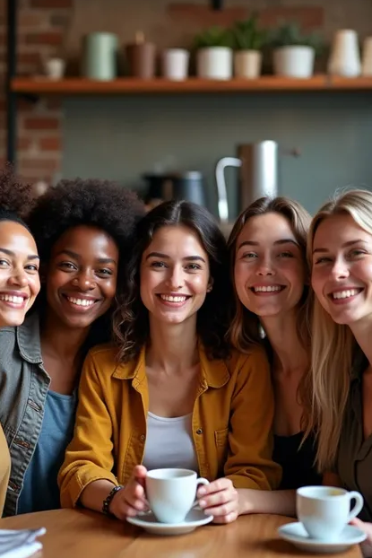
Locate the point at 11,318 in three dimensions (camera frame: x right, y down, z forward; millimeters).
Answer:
(-350, 80, 1736)

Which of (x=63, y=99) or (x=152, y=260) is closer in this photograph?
(x=152, y=260)

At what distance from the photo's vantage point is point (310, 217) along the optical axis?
204cm

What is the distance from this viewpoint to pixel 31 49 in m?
4.31

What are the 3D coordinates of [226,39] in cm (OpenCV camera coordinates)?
(19, -110, 399)

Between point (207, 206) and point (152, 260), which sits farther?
point (207, 206)

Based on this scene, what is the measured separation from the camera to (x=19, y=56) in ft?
14.2

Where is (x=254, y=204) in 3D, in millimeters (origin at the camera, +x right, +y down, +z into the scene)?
(159, -173, 2029)

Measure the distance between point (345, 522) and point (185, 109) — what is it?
3128 mm

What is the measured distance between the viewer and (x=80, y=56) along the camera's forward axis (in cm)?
428

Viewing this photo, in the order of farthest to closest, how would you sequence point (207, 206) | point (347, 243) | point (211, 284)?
point (207, 206)
point (211, 284)
point (347, 243)

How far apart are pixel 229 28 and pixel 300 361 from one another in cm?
258

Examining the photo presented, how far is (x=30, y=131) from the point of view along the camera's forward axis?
14.1 feet

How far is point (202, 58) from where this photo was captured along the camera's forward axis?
395cm

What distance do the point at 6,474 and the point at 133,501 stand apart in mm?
408

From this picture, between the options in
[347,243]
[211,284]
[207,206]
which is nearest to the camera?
[347,243]

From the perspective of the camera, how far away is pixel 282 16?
4.16m

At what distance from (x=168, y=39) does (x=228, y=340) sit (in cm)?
257

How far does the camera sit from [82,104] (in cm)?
430

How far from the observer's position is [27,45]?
4303 mm

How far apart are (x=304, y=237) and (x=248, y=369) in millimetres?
329

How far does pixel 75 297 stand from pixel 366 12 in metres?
2.73

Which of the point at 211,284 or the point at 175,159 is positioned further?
the point at 175,159
